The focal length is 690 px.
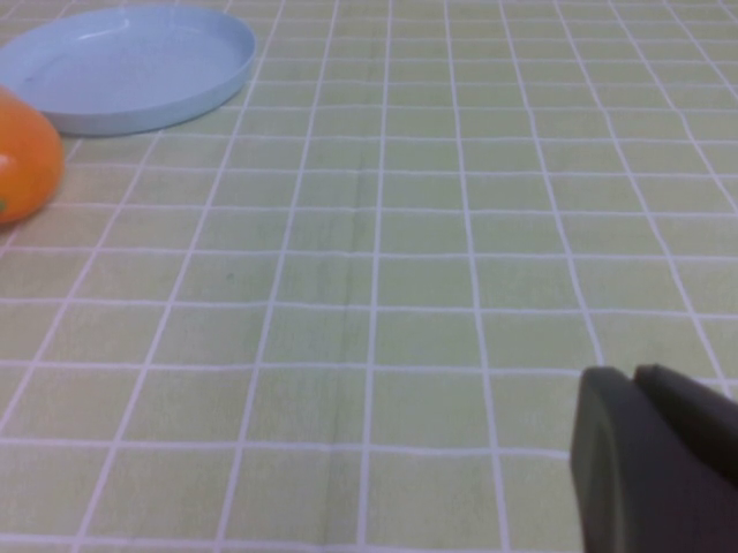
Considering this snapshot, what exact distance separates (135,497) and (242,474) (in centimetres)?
3.6

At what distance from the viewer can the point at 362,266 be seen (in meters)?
0.325

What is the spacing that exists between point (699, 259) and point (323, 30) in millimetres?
322

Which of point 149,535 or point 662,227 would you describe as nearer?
point 149,535

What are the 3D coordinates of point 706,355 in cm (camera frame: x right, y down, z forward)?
(14.2, 2.9, 28.5)

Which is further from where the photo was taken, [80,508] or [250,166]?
[250,166]

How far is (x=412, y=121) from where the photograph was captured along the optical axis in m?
0.424

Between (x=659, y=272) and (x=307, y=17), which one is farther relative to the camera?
(x=307, y=17)

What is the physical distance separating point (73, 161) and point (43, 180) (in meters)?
0.058

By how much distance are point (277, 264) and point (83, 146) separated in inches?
6.26

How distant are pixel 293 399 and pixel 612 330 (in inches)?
5.43

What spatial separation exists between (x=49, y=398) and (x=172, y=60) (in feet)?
0.973

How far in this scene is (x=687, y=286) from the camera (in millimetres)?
316

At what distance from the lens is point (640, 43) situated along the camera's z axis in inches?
19.77

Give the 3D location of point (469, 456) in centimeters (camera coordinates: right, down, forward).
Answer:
(4.0, 6.2, 24.9)

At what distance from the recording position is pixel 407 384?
0.273 metres

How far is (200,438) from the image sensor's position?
0.253 metres

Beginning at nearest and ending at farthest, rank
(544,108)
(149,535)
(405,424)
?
(149,535)
(405,424)
(544,108)

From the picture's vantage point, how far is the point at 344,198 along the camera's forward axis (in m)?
0.366

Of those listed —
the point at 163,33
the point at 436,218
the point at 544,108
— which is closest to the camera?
the point at 436,218

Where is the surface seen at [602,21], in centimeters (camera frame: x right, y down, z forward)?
(18.5, -20.0, 53.2)

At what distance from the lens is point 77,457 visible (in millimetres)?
246

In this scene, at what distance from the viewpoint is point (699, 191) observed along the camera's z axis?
0.369 meters
